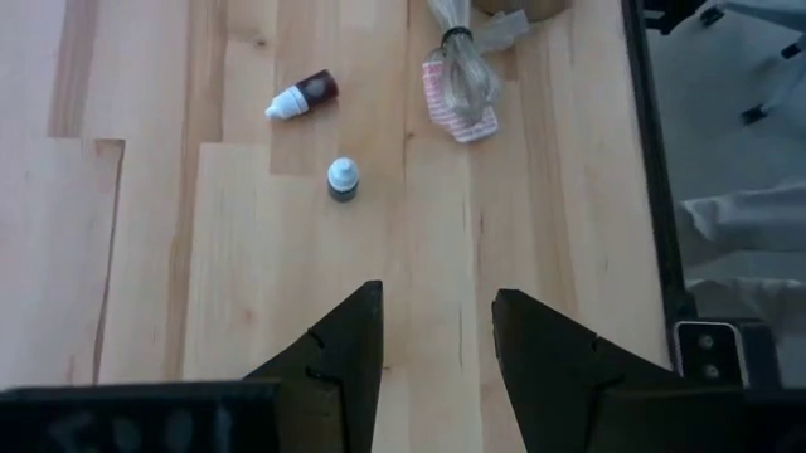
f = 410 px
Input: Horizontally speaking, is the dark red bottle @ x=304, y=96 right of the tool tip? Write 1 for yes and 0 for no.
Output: 0
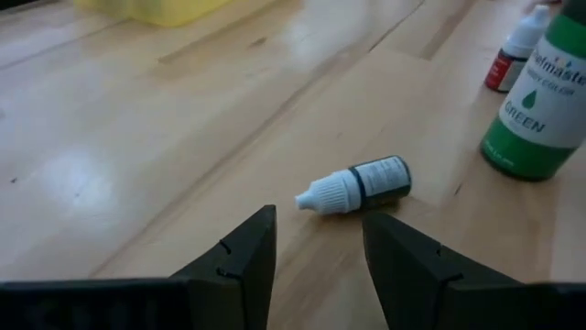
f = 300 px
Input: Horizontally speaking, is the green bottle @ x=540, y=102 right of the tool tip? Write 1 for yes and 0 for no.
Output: 1
